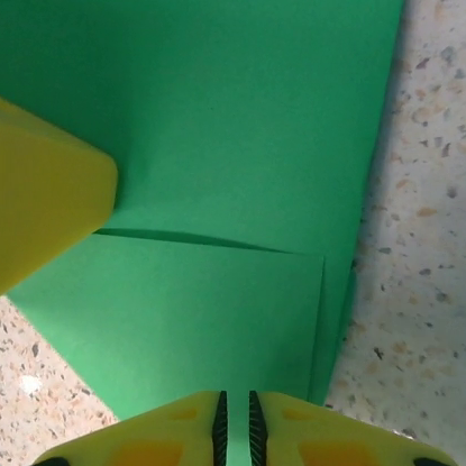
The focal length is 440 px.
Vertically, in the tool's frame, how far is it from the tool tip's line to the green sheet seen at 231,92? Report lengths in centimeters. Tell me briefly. A correction of 6.0cm up.
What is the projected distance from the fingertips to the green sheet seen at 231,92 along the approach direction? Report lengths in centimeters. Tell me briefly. Looks like 3.6cm.
